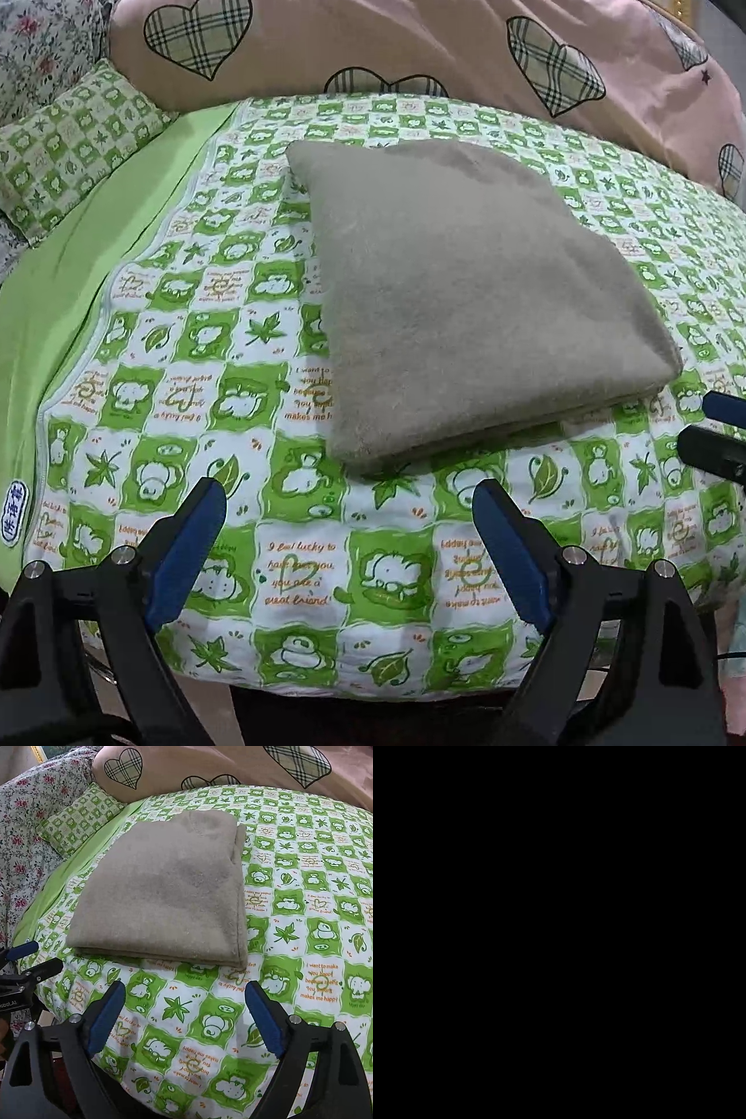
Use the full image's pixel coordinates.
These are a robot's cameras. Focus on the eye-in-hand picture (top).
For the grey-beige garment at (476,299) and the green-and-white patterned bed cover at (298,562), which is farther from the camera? grey-beige garment
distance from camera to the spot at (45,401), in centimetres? 16.8
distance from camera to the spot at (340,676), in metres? 0.118
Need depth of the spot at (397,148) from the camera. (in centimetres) 29.9
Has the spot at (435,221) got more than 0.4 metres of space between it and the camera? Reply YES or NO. NO
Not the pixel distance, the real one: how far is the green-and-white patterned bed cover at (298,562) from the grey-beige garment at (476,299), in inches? 6.3
